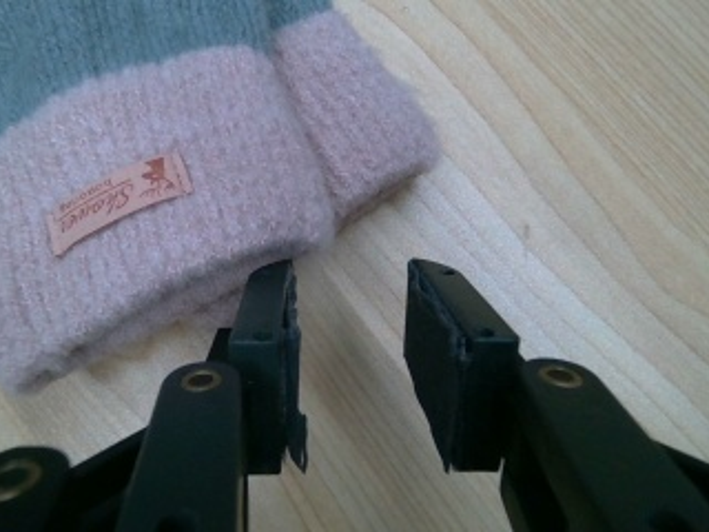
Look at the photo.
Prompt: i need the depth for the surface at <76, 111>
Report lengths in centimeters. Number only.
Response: 10.6

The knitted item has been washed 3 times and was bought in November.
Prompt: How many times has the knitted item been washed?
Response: The knitted item has been washed 3 times.

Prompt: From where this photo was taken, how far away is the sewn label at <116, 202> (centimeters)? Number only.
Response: 9.9

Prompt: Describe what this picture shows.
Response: A black two-jawed gripper is in front of a soft teal and pale pink knitted item with a small label, lying on a light wood-grain surface.

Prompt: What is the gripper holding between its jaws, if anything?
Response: Nothing

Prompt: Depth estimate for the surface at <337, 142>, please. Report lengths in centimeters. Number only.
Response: 12.1

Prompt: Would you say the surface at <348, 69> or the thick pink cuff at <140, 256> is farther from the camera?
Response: surface at <348, 69>

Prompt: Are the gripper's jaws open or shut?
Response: The gripper's jaws are open.

